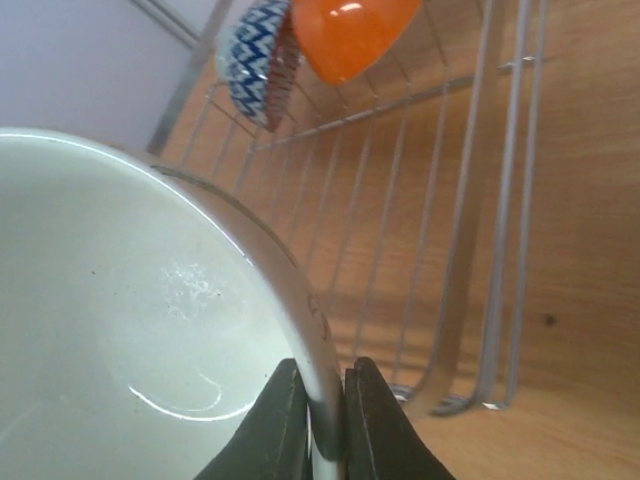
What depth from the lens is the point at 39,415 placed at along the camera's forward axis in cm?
13.2

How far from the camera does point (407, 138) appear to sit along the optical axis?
1.074 ft

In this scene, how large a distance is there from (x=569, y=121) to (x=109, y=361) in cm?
25.4

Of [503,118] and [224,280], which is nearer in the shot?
[224,280]

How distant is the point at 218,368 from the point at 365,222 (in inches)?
8.12

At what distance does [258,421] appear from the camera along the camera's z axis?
0.066 m

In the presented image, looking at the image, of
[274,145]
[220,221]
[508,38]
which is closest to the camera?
[220,221]

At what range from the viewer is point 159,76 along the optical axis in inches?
30.25

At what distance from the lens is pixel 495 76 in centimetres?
29.1

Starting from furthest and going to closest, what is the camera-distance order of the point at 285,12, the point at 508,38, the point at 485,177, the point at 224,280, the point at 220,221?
the point at 285,12 > the point at 508,38 > the point at 485,177 > the point at 224,280 > the point at 220,221

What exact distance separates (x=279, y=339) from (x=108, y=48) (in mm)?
762

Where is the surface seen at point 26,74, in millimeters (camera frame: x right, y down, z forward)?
(-435, -246, 639)

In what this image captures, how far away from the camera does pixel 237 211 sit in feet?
0.301

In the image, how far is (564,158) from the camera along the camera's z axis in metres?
0.234

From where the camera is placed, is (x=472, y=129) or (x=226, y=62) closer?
(x=472, y=129)

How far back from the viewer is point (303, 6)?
0.932 feet

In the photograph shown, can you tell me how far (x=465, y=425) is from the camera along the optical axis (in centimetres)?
21.3

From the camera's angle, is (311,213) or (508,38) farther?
(311,213)

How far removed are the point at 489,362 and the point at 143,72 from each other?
29.51 inches

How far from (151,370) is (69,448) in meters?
0.032

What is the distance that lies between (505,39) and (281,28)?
16.4 centimetres

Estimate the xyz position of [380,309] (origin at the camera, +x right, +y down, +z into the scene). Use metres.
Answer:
(0.038, 0.043, 0.278)

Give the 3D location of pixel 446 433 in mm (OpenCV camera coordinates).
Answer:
(63, 96, 218)
